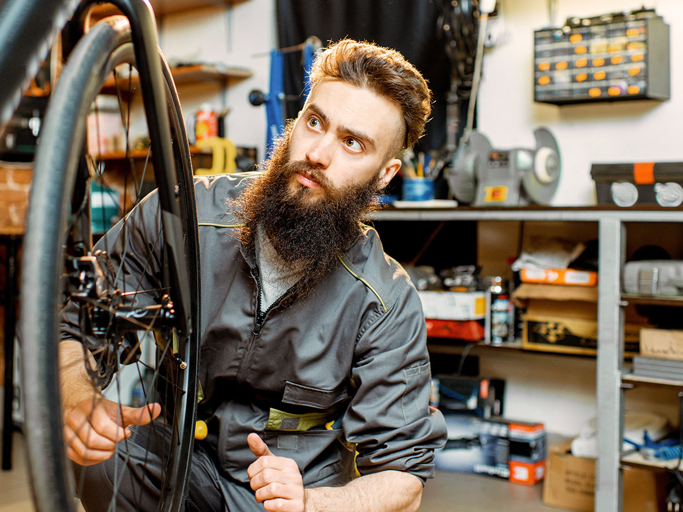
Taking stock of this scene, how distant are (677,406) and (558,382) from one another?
17.7 inches

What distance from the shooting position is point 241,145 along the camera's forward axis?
4.11 meters

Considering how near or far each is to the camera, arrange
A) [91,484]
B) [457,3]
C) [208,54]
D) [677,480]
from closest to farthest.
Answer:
[91,484] → [677,480] → [457,3] → [208,54]

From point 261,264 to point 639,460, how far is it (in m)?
1.55

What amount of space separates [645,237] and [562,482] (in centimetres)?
92

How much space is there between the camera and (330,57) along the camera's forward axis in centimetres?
152

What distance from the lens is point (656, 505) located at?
103 inches

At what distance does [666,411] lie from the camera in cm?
298

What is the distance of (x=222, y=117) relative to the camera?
4029 mm

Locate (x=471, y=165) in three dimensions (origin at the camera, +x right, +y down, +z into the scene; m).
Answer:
(0.45, -0.32, 2.96)

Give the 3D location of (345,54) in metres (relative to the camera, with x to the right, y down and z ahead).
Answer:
(0.01, -0.35, 1.48)

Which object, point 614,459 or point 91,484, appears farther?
point 614,459

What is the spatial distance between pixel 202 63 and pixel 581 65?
177 cm

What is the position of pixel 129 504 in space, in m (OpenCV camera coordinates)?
(-0.34, 0.40, 1.36)

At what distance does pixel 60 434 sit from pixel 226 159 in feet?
10.3

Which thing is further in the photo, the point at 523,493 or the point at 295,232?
the point at 523,493

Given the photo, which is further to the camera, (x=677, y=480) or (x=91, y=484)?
(x=677, y=480)

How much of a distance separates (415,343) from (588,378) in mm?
1936

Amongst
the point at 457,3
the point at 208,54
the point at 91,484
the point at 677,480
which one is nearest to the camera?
the point at 91,484

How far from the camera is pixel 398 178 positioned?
130 inches

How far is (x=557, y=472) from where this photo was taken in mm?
2804

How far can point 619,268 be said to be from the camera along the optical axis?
99.9 inches

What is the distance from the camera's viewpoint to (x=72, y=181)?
2.26ft
